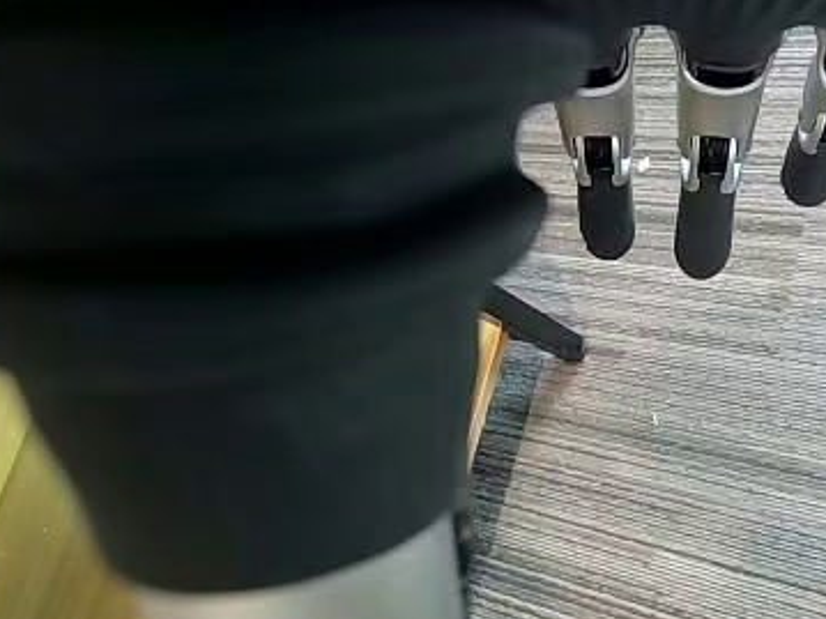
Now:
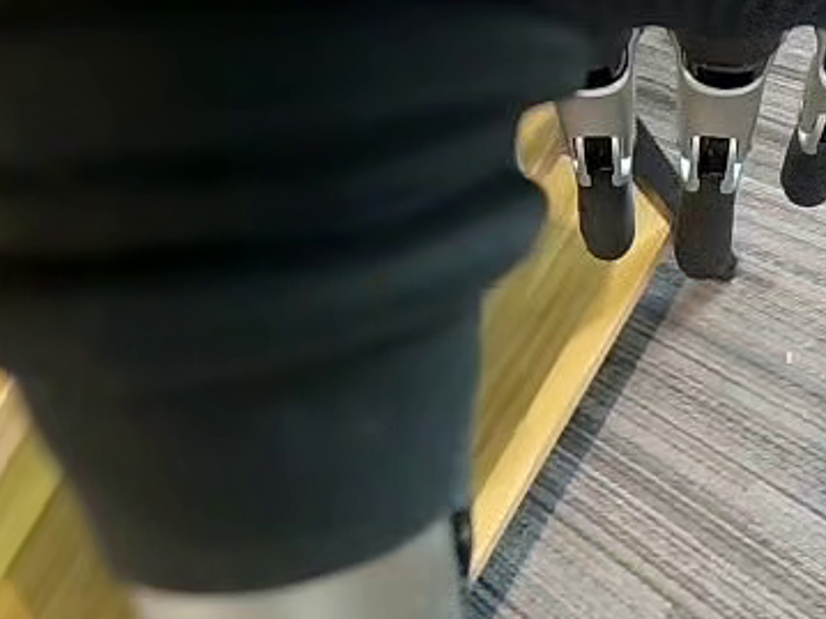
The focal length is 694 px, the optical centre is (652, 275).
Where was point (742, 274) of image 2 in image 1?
[592, 351]
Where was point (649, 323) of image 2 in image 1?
[514, 423]
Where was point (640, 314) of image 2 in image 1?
[503, 416]
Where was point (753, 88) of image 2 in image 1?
on the gripper
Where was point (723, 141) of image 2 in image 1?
on the gripper
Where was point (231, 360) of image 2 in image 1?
on the gripper
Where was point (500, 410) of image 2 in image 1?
hidden
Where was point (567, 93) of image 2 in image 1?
on the gripper
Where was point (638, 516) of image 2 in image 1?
out of view
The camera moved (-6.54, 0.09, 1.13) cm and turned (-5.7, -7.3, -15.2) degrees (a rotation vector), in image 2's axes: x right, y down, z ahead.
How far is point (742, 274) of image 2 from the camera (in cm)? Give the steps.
Match in image 1: (592, 351)
Lens distortion: small
Without the rotation = (592, 351) rotated by (5.7, 7.3, 15.2) degrees = (671, 276)
Parallax in x = 671 - 742 = -71 px
Pixels from centre = 671 - 652 = 19 px
Depth = (focal length · move right - pixels from centre · move ahead) / parallax = (694 · (-6.54) - 19 · 1.13) / (-71) = (-4538.76 - 21.47) / (-71) = -4560.23 / (-71) = 64.2 cm
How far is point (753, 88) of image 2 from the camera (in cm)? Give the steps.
Match in image 1: it moves with the camera, so can't triangulate
Estimated depth ≈ 13.0 cm
